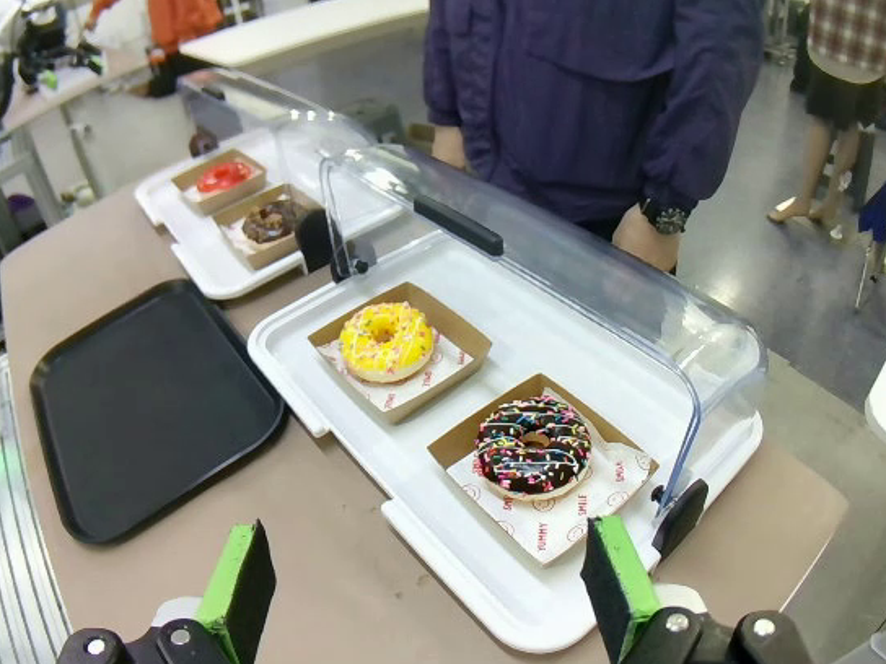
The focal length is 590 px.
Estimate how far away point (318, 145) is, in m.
0.61
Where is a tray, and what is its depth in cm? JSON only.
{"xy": [150, 401], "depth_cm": 57.6}
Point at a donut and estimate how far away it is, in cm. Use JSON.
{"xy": [535, 441], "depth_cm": 45.9}
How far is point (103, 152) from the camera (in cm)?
271.1
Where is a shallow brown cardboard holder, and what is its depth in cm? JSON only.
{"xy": [440, 318], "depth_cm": 60.5}
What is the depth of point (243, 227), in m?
0.76
